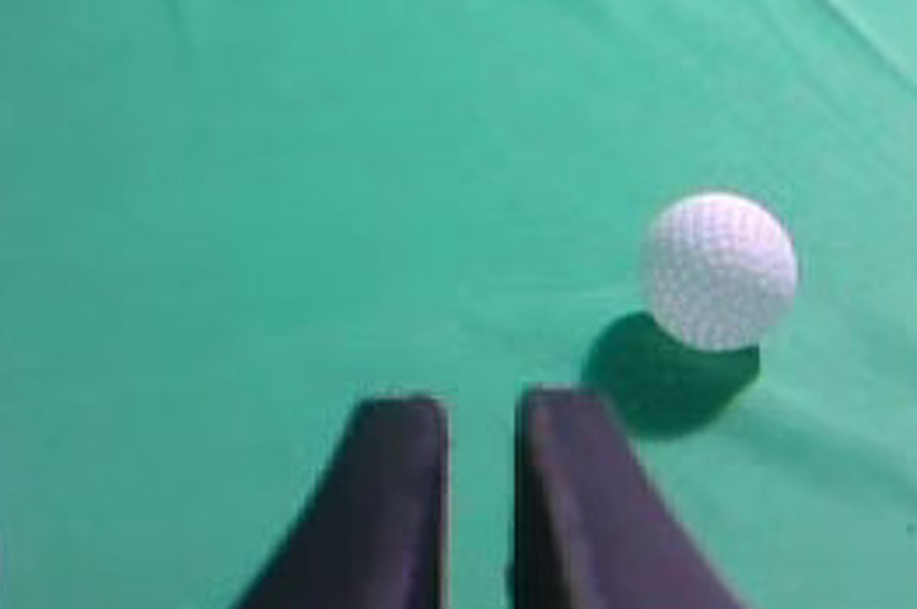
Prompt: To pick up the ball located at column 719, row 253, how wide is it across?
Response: ~1.5 inches.

